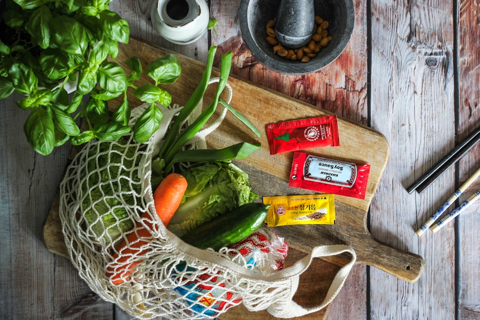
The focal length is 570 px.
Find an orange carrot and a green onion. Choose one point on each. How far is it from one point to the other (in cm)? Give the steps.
Orange carrot: pixel (143, 233), depth ~ 57.1 cm
Green onion: pixel (215, 154), depth ~ 57.7 cm
Gap across the image ~ 10.7 cm
Depth gap = 57.7 - 57.1 = 0.6 cm
Total distance = sqrt(gap across the image**2 + depth gap**2) = sqrt(10.7**2 + 0.6**2) = 10.7 cm
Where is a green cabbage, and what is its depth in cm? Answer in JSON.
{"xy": [210, 194], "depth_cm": 58.6}
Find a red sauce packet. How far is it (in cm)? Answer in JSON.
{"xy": [329, 175], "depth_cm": 63.6}
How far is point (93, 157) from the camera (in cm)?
56.9
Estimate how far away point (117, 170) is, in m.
0.569
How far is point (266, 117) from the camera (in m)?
0.638
